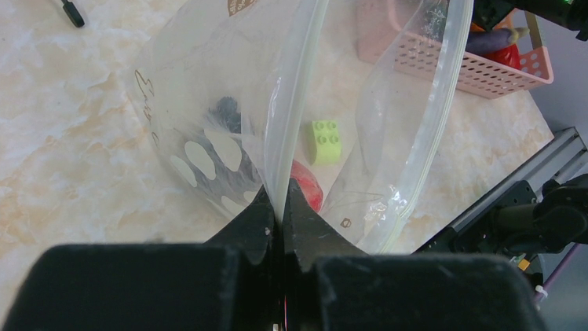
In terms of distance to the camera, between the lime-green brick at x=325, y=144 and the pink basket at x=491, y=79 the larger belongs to the pink basket.
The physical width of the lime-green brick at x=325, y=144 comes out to 1.4 inches.
